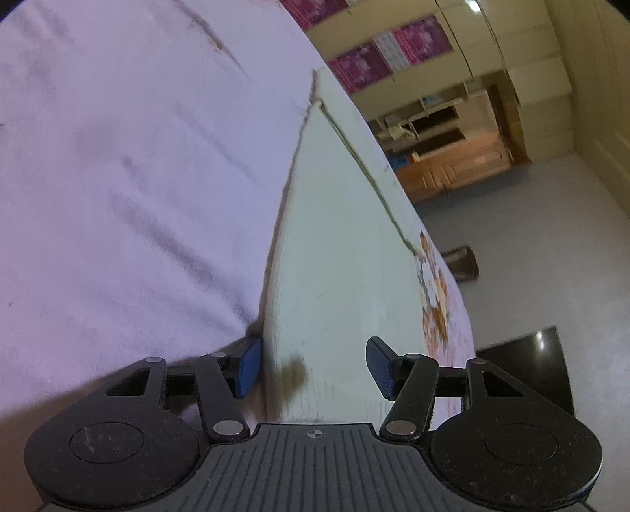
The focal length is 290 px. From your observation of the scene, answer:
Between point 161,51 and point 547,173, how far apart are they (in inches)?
146.29

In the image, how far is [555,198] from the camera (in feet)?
7.332

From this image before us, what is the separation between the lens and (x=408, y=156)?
18.215ft

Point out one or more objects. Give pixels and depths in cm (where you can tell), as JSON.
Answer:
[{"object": "pale mint-green small garment", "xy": [335, 244]}, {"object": "grey floor", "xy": [532, 236], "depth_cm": 226.5}, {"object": "lilac floral bedsheet", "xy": [118, 177], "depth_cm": 10.4}]

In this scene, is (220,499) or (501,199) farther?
(501,199)

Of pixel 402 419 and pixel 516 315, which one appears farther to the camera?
pixel 516 315

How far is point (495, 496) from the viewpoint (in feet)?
0.120

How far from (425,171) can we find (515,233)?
145.1 cm

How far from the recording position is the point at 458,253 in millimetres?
2691

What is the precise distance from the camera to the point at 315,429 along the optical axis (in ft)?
0.213

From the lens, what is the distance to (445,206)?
3107 millimetres

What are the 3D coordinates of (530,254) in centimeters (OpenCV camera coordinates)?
(203.3, -17.9, 220.8)

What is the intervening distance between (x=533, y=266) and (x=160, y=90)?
2910 mm

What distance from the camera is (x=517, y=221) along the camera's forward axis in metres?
2.444

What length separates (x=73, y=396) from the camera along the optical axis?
72mm

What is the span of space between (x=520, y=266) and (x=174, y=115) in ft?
9.494

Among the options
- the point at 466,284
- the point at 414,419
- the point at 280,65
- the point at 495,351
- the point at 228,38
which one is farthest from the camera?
the point at 466,284

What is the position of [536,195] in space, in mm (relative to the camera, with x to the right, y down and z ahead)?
(2388, -842, 2411)
